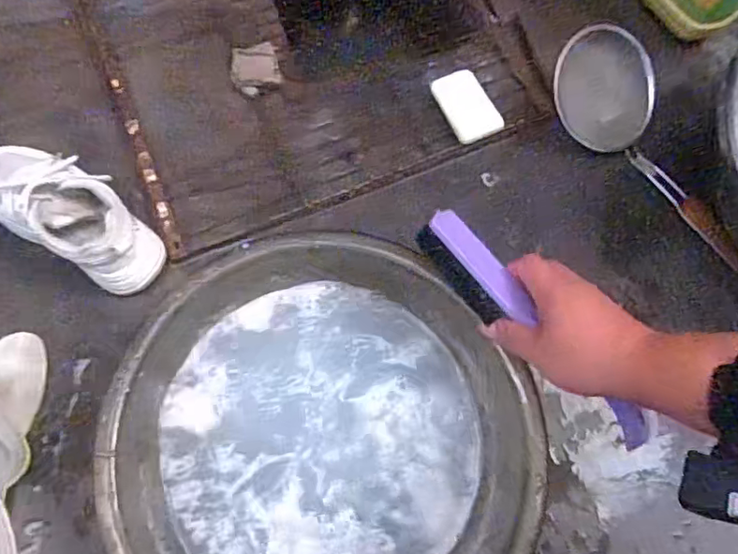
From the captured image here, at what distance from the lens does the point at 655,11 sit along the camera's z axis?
740 mm

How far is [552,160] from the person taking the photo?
68.6cm

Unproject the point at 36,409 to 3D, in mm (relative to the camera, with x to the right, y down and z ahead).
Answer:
(-332, 132, 563)

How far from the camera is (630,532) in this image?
559 mm

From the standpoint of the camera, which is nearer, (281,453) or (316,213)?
(281,453)

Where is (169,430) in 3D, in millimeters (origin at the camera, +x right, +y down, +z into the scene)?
(-175, 135, 500)

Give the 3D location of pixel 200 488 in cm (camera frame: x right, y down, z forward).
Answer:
(-14.5, 18.3, 49.4)

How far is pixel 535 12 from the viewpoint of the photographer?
2.380 ft

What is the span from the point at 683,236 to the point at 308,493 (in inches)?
19.28

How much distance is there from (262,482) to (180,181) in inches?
13.67

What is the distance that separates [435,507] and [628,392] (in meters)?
0.211

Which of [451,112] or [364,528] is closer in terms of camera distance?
[364,528]

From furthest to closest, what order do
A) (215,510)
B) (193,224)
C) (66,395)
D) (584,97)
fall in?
(584,97)
(193,224)
(66,395)
(215,510)

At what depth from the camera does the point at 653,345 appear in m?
0.364

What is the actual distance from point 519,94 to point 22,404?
64.1 cm

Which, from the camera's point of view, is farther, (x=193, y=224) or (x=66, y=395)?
(x=193, y=224)

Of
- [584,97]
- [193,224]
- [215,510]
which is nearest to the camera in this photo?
[215,510]

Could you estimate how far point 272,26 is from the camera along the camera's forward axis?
75.4 cm

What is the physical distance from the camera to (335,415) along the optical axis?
20.08 inches

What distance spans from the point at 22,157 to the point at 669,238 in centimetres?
70.9

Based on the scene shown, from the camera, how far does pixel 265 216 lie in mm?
646

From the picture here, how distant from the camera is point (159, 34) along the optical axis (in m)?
0.723

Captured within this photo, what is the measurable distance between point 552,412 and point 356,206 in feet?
0.979
